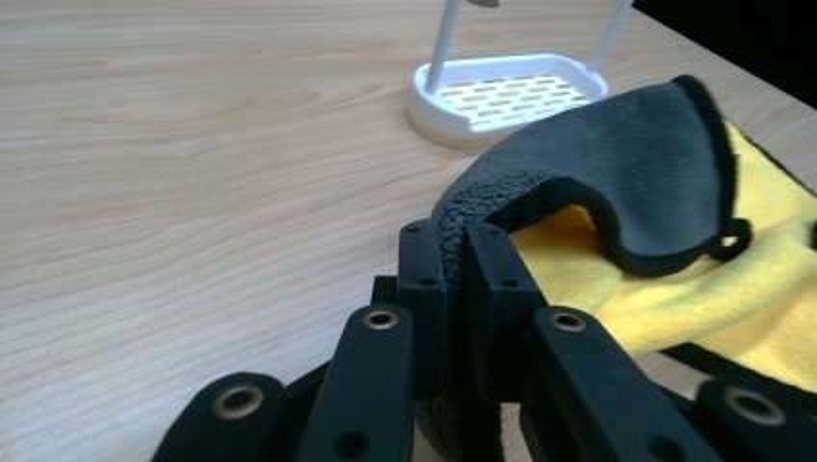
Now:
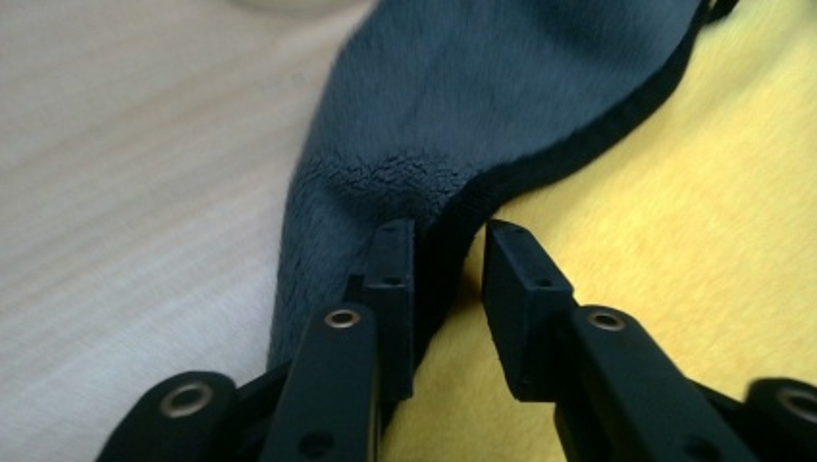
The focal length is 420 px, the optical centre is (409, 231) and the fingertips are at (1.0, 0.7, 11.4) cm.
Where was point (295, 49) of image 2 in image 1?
[458, 171]
